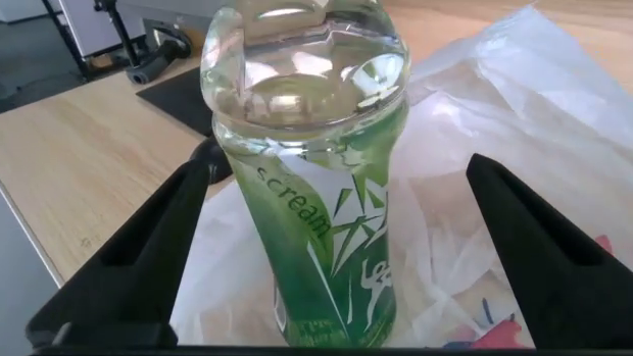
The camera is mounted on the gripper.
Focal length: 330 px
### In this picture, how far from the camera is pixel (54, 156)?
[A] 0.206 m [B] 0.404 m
[B] 0.404 m

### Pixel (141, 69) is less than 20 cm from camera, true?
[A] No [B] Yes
[A] No

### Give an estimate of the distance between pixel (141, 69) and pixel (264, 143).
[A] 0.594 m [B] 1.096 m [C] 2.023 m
[A] 0.594 m

